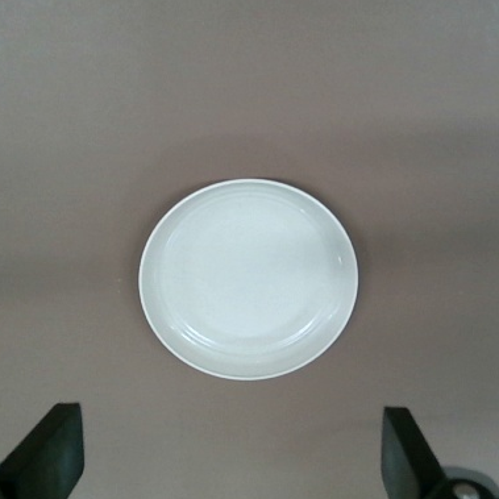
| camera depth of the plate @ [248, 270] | 47.7 centimetres |
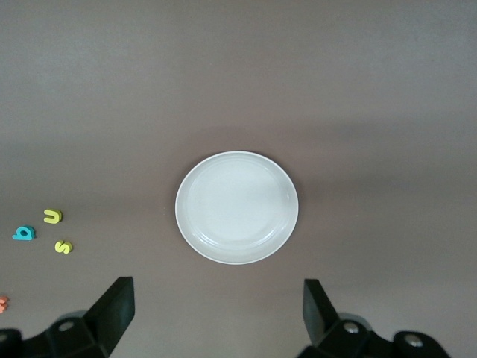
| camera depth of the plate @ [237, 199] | 47.8 centimetres |
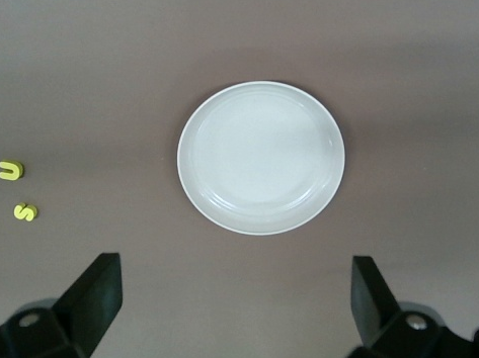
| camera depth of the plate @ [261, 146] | 47.8 centimetres |
